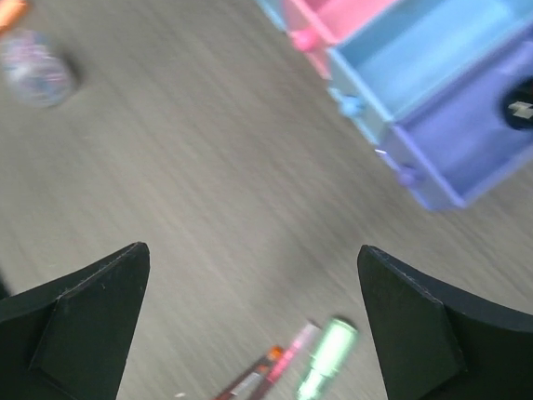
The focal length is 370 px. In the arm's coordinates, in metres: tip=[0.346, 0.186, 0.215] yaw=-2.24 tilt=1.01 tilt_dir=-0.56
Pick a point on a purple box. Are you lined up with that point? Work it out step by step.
Purple box: pixel (461, 144)
Going straight down, the gripper lands at: (292, 255)
Error right in the picture: about 0.152 m
Error up in the picture: about 0.098 m
Picture right, in the arm's axes = (cos(yaw), sin(yaw)) = (cos(-2.24), sin(-2.24)) = (-0.620, -0.784)
Picture up, in the arm's axes = (-sin(yaw), cos(yaw)) = (0.784, -0.620)
Move = error right * picture right + error up * picture up = 0.152 * (-0.620, -0.784) + 0.098 * (0.784, -0.620) = (-0.017, -0.180) m
Target = tip + move = (0.346, 0.186) + (-0.017, -0.180) = (0.329, 0.006) m
Distance to move = sqrt((-0.017)^2 + (-0.180)^2) = 0.181 m
Lined up (within 0.02 m)? 0.181 >= 0.02, so no
